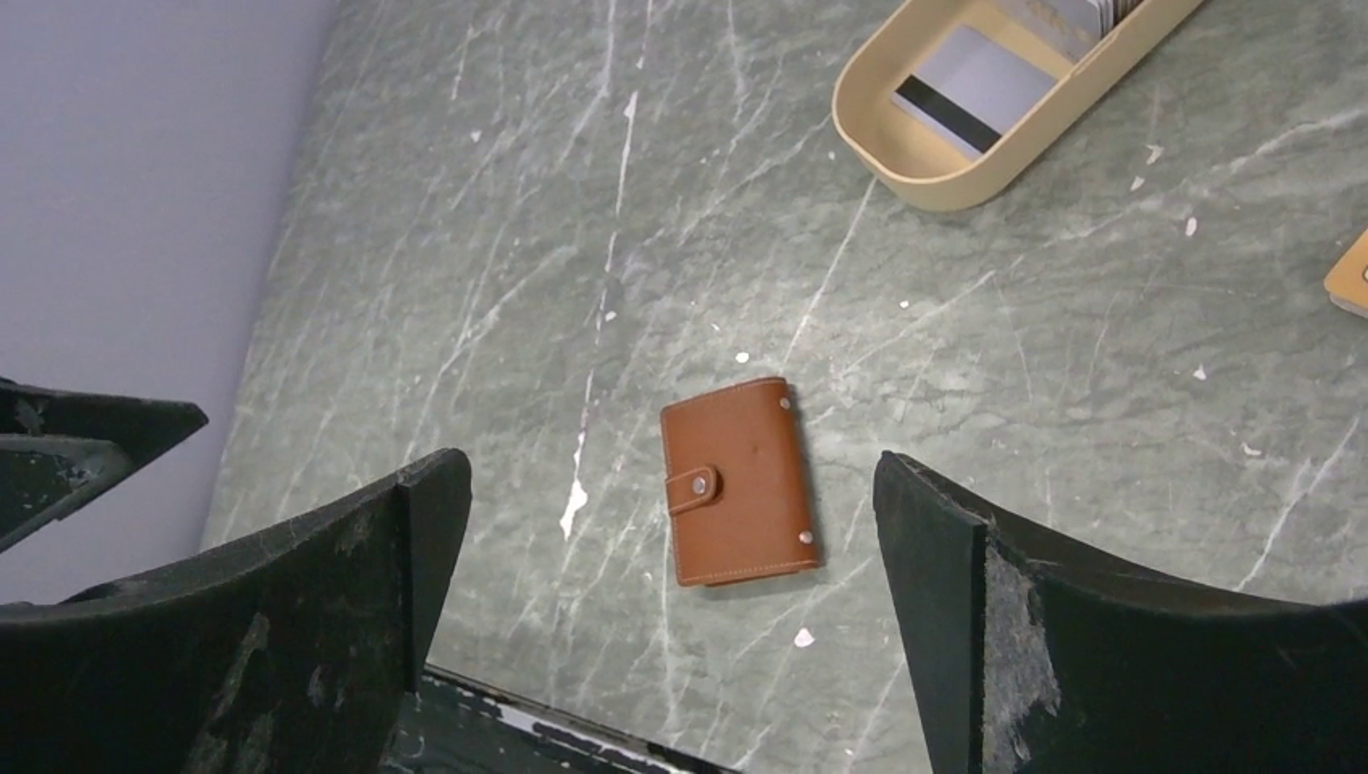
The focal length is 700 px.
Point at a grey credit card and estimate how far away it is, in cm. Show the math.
Location: (976, 87)
Endpoints: (939, 134), (1004, 48)
Span in the image = √((1004 − 939)² + (134 − 48)²) = 108 px
Real span ≈ 5.6 cm
Depth = focal length × real span ÷ span in the image = 700 × 5.6 ÷ 108 = 36.3 cm
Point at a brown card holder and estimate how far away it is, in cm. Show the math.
Location: (742, 536)
Endpoints: (717, 391), (750, 579)
Span in the image = √((750 − 717)² + (579 − 391)²) = 191 px
Real span ≈ 10.4 cm
Depth = focal length × real span ÷ span in the image = 700 × 10.4 ÷ 191 = 38.1 cm
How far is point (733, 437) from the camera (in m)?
0.39
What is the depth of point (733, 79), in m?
0.47
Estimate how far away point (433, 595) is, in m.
0.13
